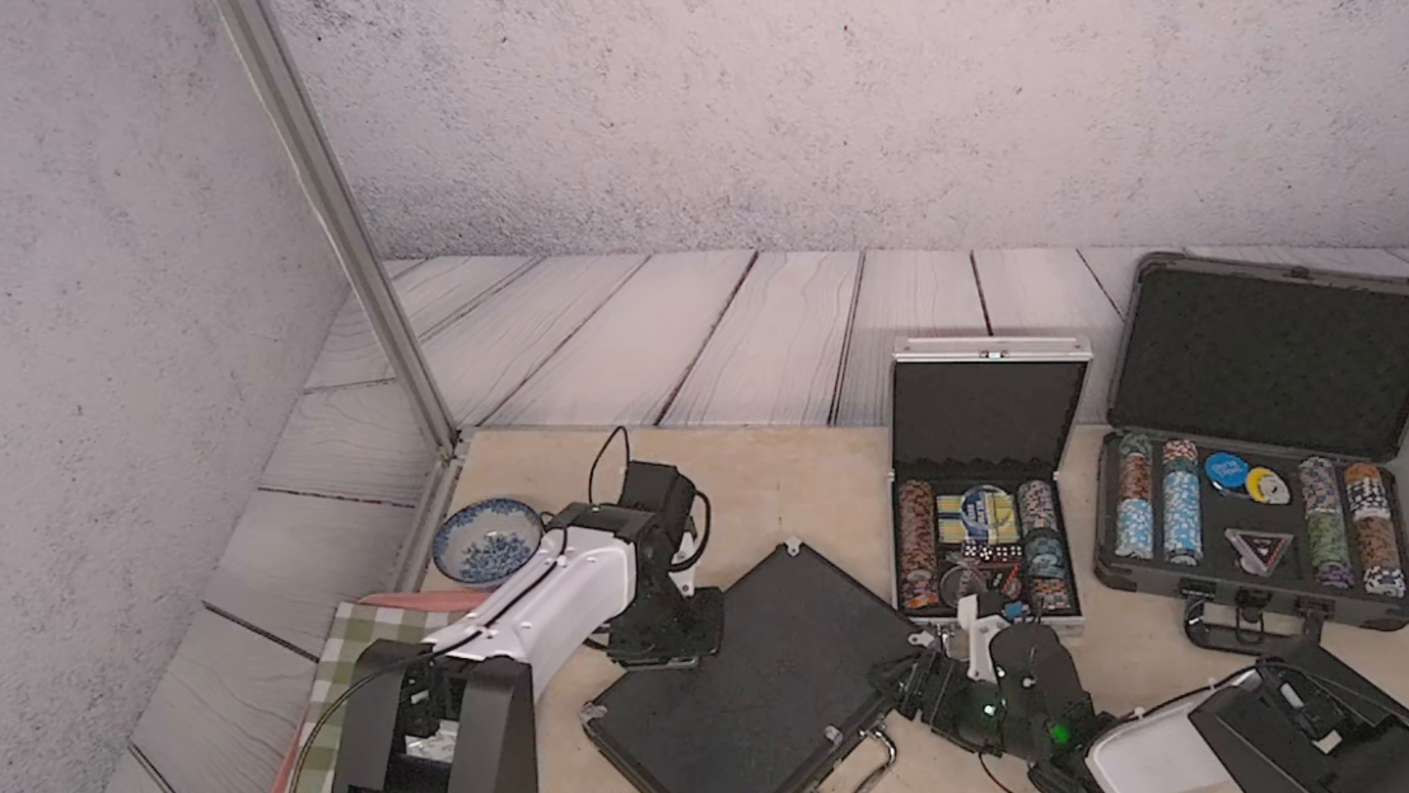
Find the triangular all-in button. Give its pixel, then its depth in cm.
(1260, 553), 104.9 cm
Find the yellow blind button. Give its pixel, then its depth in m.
(1261, 484), 1.103 m
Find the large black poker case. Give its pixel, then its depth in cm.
(1259, 451), 112.6 cm
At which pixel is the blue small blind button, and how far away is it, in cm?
(1227, 471), 110.9 cm
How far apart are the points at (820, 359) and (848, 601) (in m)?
0.338
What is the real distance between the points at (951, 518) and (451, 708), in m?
0.670
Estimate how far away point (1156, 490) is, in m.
1.095
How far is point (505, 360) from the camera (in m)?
1.188
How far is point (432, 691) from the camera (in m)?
0.536
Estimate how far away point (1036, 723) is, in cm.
77.7
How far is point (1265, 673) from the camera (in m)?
0.599
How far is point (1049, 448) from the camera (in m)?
1.127
